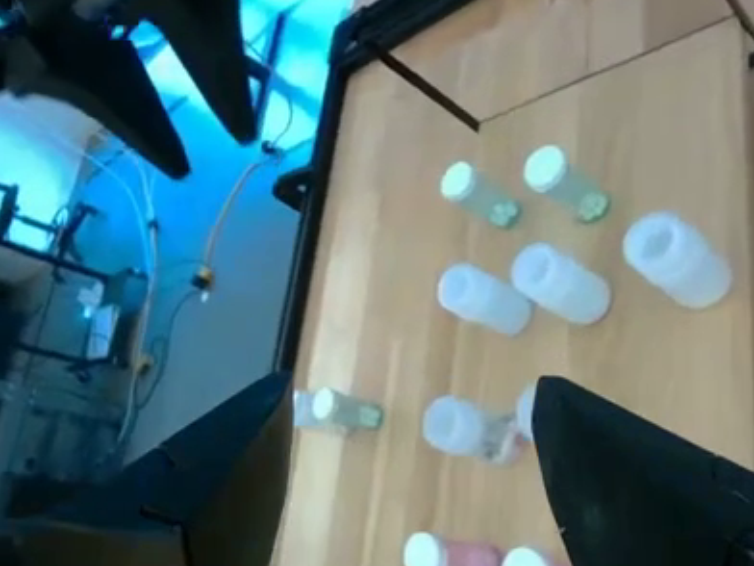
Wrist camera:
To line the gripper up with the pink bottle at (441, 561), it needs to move three centimetres to the right.
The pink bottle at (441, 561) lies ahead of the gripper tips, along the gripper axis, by seventeen centimetres.
